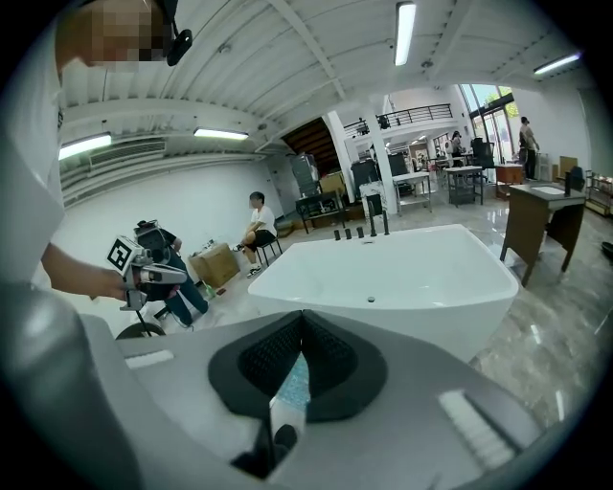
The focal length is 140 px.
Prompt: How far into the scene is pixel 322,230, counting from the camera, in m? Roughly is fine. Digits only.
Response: 3.4

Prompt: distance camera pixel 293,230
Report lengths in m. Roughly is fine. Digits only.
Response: 4.1

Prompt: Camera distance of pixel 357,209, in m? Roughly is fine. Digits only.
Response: 3.2

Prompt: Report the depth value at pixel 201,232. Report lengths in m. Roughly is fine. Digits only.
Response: 2.8

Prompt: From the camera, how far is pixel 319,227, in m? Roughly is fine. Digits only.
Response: 3.7

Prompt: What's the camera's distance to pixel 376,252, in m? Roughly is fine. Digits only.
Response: 1.0

